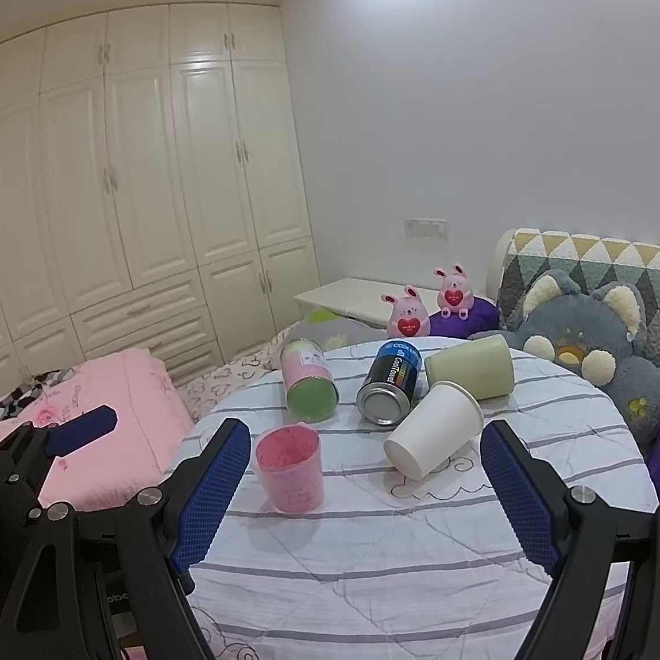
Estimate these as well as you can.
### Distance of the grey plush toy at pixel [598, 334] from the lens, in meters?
Roughly 0.781 m from the viewpoint.

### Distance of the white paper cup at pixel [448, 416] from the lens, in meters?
Roughly 0.334 m from the viewpoint.

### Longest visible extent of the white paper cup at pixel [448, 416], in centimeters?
Best guess, 10.4 cm.

